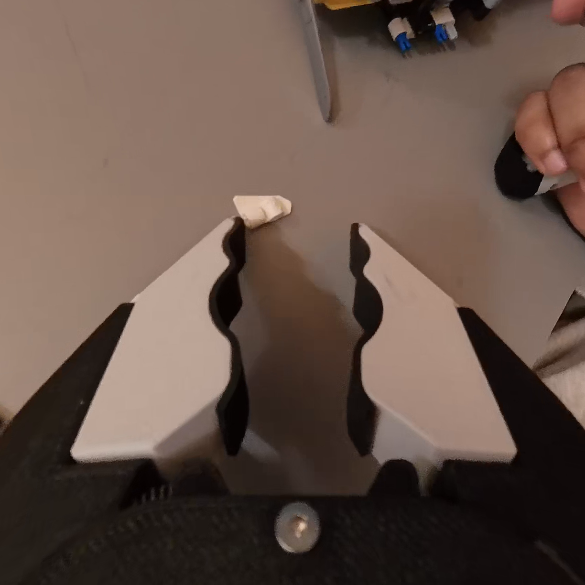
the spot at <508, 113> distance from lens (cm): 21
3D dist the spot at <53, 53> to the spot at <39, 501> (cm): 15
range to the spot at <39, 501> (cm): 6
estimated depth of the spot at <357, 212> (cm): 17
depth reading for the spot at <522, 393> (cm): 7
the spot at <414, 541> camera depth (cm): 5
